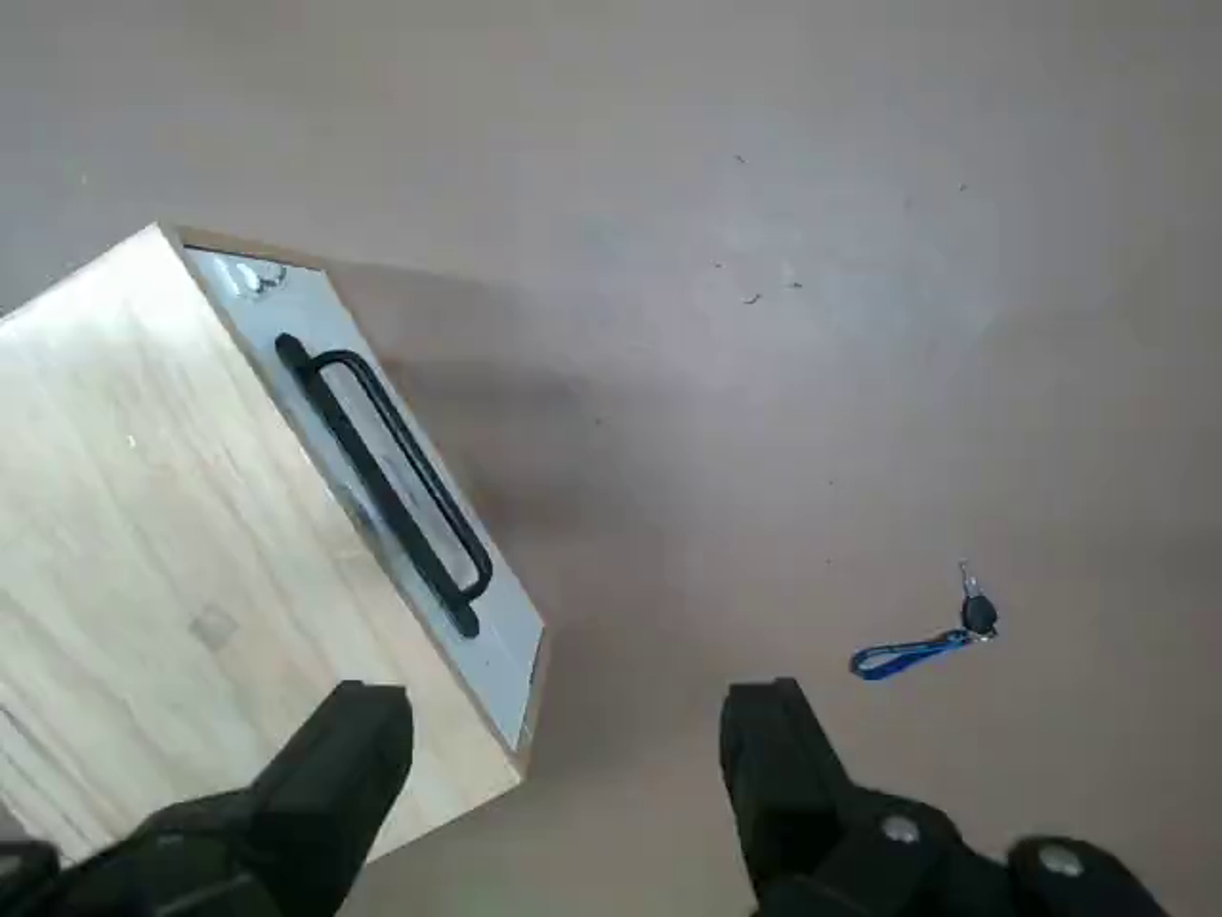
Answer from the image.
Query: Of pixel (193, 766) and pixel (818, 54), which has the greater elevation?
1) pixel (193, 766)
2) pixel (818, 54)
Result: 1
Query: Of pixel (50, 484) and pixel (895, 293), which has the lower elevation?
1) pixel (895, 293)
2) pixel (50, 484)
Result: 1
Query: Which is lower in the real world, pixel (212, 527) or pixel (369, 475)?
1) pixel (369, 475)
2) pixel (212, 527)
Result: 1
